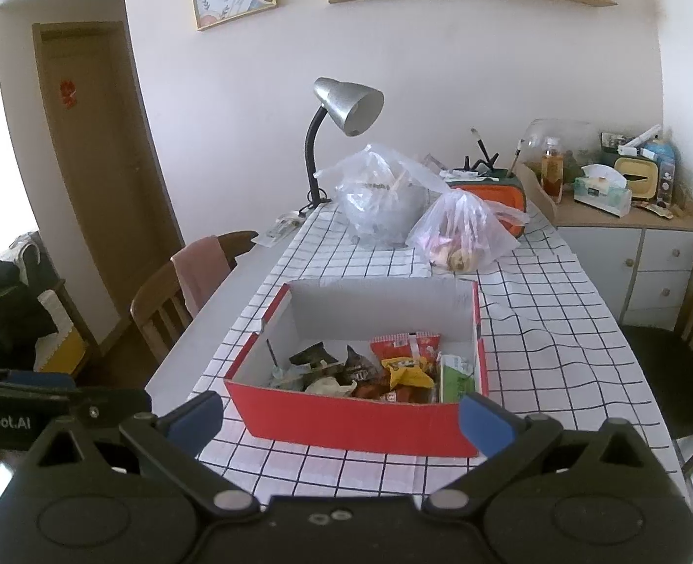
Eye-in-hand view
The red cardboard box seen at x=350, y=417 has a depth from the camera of thirty-four centimetres.
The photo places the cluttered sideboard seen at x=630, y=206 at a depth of eighty-one centimetres.
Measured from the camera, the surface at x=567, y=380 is forty-one centimetres away.
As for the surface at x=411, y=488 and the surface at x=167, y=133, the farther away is the surface at x=167, y=133.
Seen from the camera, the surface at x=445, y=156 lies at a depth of one hundred five centimetres.
